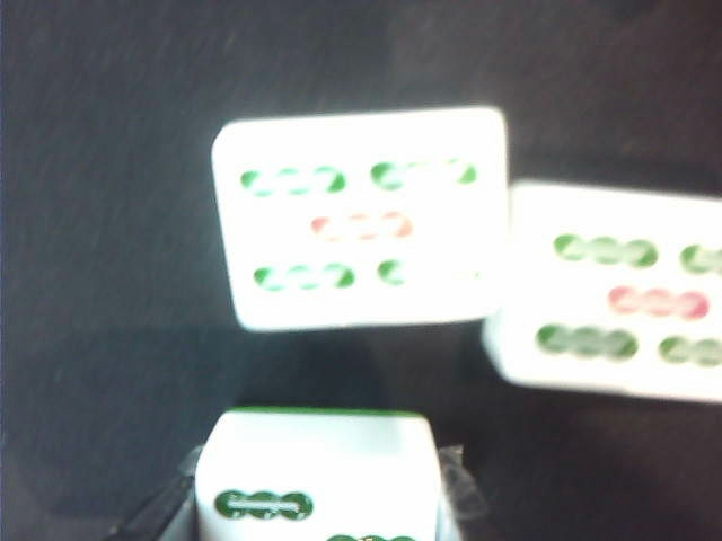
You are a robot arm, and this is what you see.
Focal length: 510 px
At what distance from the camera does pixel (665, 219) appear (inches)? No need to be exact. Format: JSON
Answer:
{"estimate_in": 3}
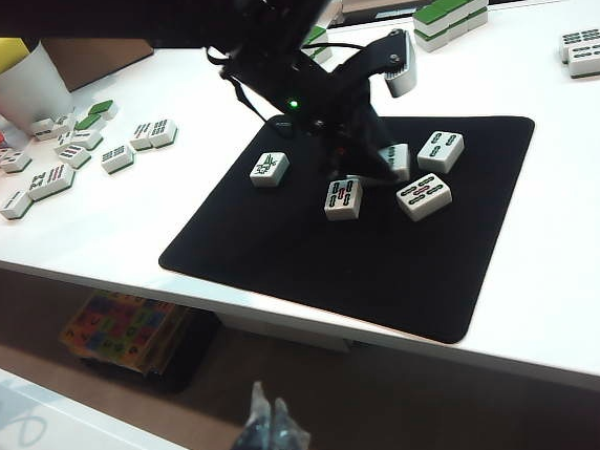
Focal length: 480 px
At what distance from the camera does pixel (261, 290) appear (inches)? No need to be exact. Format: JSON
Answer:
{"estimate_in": 19}
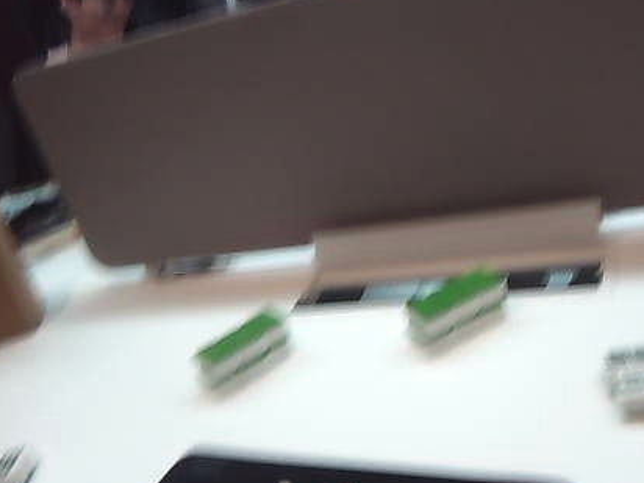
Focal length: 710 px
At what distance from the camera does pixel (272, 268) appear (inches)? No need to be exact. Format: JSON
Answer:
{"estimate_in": 41}
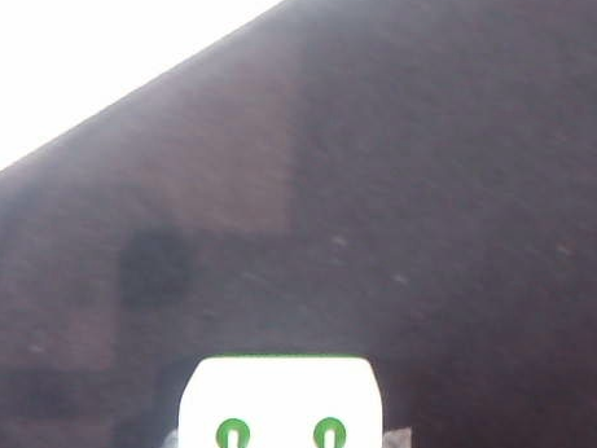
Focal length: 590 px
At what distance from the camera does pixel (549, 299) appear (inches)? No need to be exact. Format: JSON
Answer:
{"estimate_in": 4}
